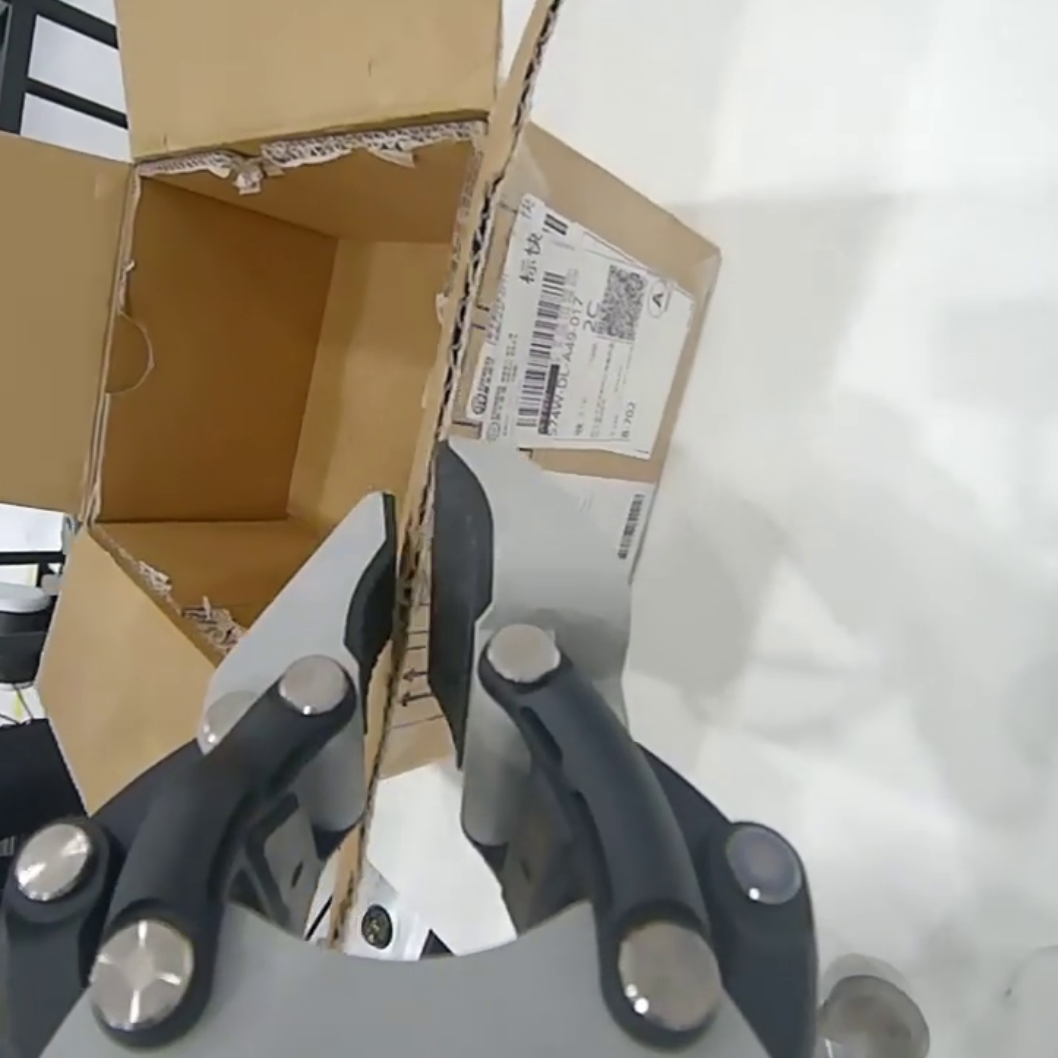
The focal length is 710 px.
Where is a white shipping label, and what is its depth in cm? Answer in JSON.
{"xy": [587, 334], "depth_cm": 25.7}
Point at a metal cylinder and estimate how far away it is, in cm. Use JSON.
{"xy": [874, 1038], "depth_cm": 23.6}
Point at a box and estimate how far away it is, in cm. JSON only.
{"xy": [223, 334], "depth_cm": 48.6}
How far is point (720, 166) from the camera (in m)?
0.325
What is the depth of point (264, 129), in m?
0.291
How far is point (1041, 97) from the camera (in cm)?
23.7
